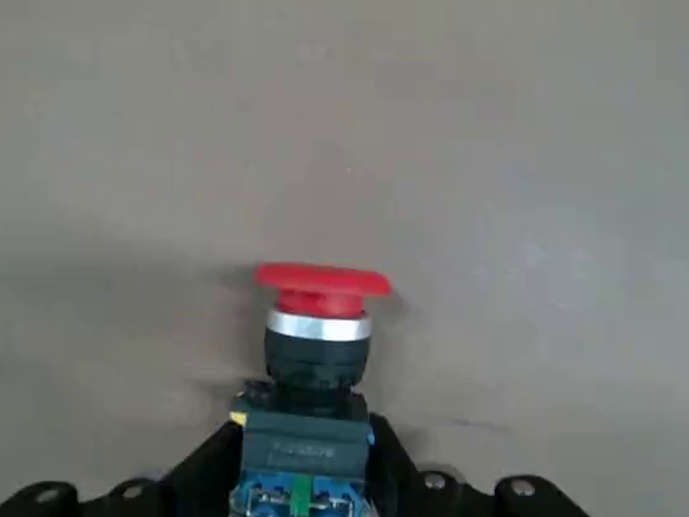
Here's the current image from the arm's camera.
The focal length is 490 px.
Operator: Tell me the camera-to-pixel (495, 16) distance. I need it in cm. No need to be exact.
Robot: 16
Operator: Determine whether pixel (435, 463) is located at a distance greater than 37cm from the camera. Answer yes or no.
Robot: No
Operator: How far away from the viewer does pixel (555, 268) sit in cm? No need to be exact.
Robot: 16
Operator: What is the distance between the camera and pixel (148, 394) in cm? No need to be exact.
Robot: 15
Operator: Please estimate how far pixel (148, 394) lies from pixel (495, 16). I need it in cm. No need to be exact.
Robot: 17
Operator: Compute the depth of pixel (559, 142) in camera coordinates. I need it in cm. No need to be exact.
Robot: 16
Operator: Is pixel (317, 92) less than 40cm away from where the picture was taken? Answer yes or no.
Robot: Yes
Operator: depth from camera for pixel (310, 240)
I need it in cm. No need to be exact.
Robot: 16
